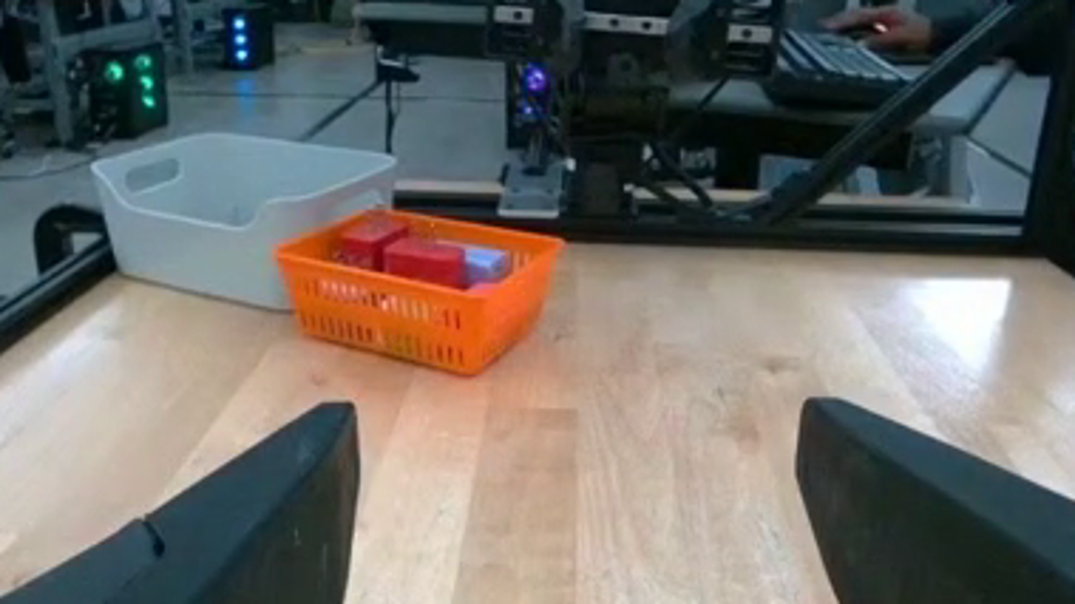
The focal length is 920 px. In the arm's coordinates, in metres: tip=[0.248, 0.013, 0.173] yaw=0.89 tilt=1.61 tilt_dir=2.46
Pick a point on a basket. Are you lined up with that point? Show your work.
Basket: at (421, 321)
Spot straight below the gripper: below the image
Error right in the image ≈ -0.050 m
Error up in the image ≈ 0.391 m
Image right, in the arm's axes = (cos(yaw), sin(yaw)) = (cos(0.89), sin(0.89)) = (0.629, 0.777)
Image up, in the arm's axes = (-sin(yaw), cos(yaw)) = (-0.777, 0.629)
Move = error right · image right + error up · image up = -0.050 · (0.629, 0.777) + 0.391 · (-0.777, 0.629) = (-0.335, 0.207) m
Target = tip + move = (0.248, 0.013) + (-0.335, 0.207) = (-0.087, 0.220) m
Distance to move = √((-0.335)² + 0.207²) = 0.394 m
Lined up (within 0.02 m)? 0.394 ≥ 0.02, so no
